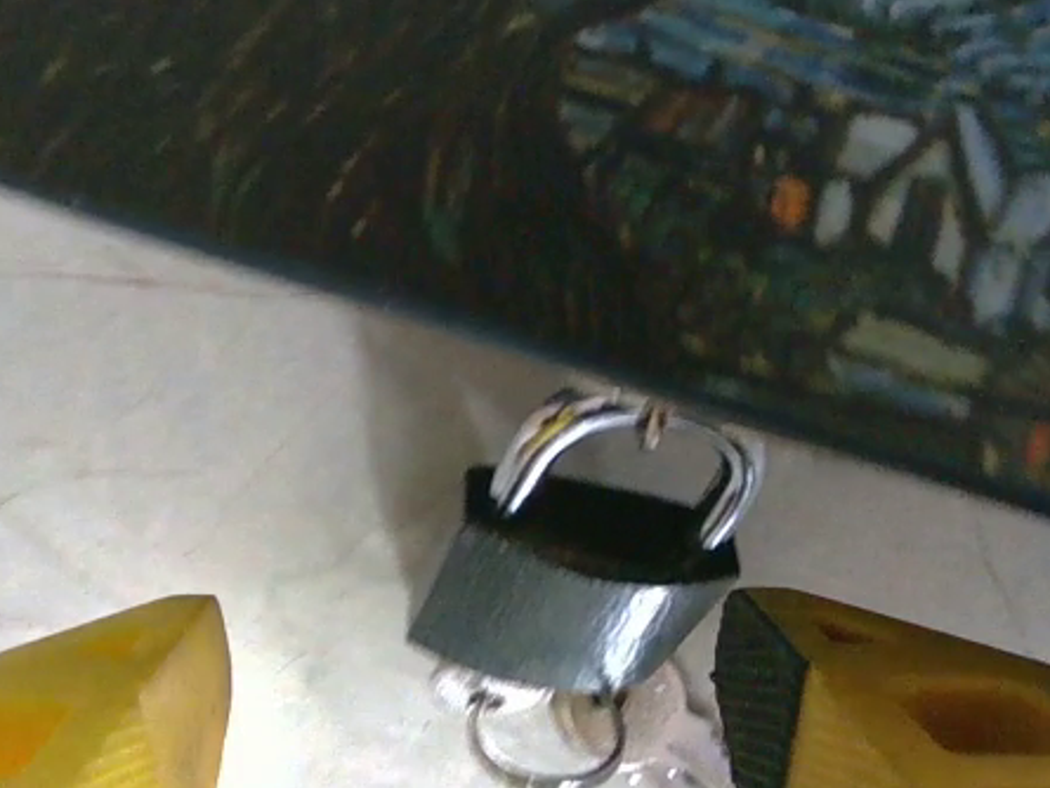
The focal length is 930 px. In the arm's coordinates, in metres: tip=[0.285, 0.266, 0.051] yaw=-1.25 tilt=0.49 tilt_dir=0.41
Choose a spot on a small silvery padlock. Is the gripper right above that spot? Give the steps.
Small silvery padlock: at (586, 588)
Going straight down, the gripper lands at: (477, 614)
Gap right in the picture ≈ 0.012 m
Gap up in the picture ≈ 0.003 m
Picture right, in the arm's axes = (cos(yaw), sin(yaw)) = (cos(-1.25), sin(-1.25)) = (0.315, -0.949)
Picture up, in the arm's axes = (-sin(yaw), cos(yaw)) = (0.949, 0.315)
Move = gap right × picture right + gap up × picture up = 0.012 × (0.315, -0.949) + 0.003 × (0.949, 0.315) = (0.007, -0.010) m
Goal = tip + move = (0.285, 0.266) + (0.007, -0.010) = (0.292, 0.256) m
Length of the move = √(0.007² + (-0.010)²) = 0.012 m
Lined up (within 0.02 m)? 0.012 < 0.02, so yes
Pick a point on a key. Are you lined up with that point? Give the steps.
Key: at (541, 739)
Going straight down, the gripper lands at: (477, 614)
Gap right in the picture ≈ 0.008 m
Gap up in the picture ≈ -0.027 m
Picture right, in the arm's axes = (cos(yaw), sin(yaw)) = (cos(-1.25), sin(-1.25)) = (0.315, -0.949)
Picture up, in the arm's axes = (-sin(yaw), cos(yaw)) = (0.949, 0.315)
Move = gap right × picture right + gap up × picture up = 0.008 × (0.315, -0.949) + (-0.027) × (0.949, 0.315) = (-0.023, -0.016) m
Goal = tip + move = (0.285, 0.266) + (-0.023, -0.016) = (0.262, 0.250) m
Length of the move = √((-0.023)² + (-0.016)²) = 0.028 m
Lined up (within 0.02 m)? 0.028 ≥ 0.02, so no
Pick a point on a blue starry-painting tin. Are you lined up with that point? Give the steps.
Blue starry-painting tin: at (706, 81)
Going straight down, the gripper lands at: (477, 614)
Gap right in the picture ≈ 0.016 m
Gap up in the picture ≈ 0.046 m
Picture right, in the arm's axes = (cos(yaw), sin(yaw)) = (cos(-1.25), sin(-1.25)) = (0.315, -0.949)
Picture up, in the arm's axes = (-sin(yaw), cos(yaw)) = (0.949, 0.315)
Move = gap right × picture right + gap up × picture up = 0.016 × (0.315, -0.949) + 0.046 × (0.949, 0.315) = (0.049, -0.001) m
Goal = tip + move = (0.285, 0.266) + (0.049, -0.001) = (0.334, 0.265) m
Length of the move = √(0.049² + (-0.001)²) = 0.049 m
Lined up (within 0.02 m)? 0.049 ≥ 0.02, so no
